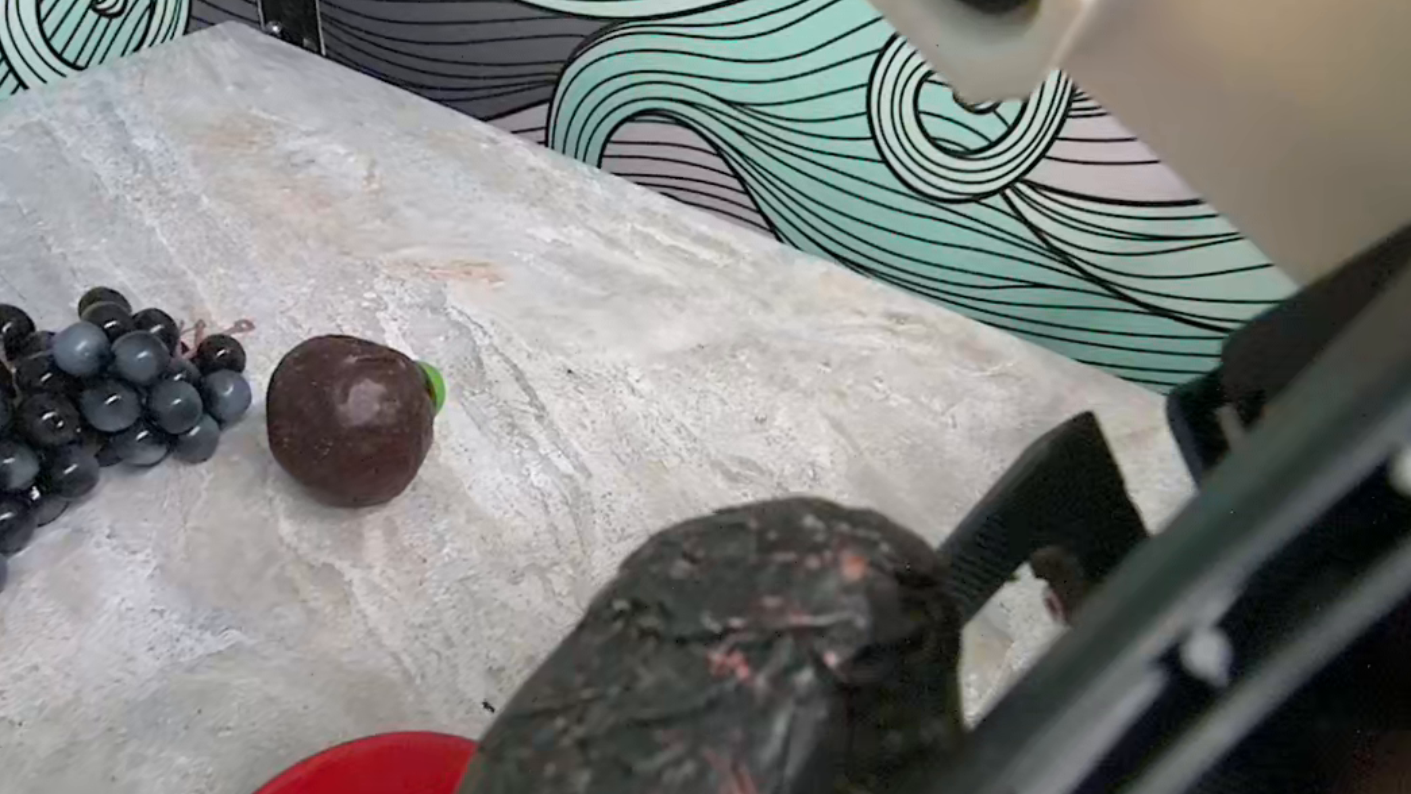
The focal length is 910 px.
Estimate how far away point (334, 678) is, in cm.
31.2
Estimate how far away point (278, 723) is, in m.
0.297
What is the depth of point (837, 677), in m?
0.076
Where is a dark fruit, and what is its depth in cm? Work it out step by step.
Position in the image: (349, 397)
Edges: (266, 407), (431, 437)
Size in pixels = √((431 - 266)² + (437 - 407)²) = 168 px
Actual size ≈ 5.9 cm
Depth = focal length · actual size / size in pixels = 910 · 5.9 / 168 = 32.0 cm
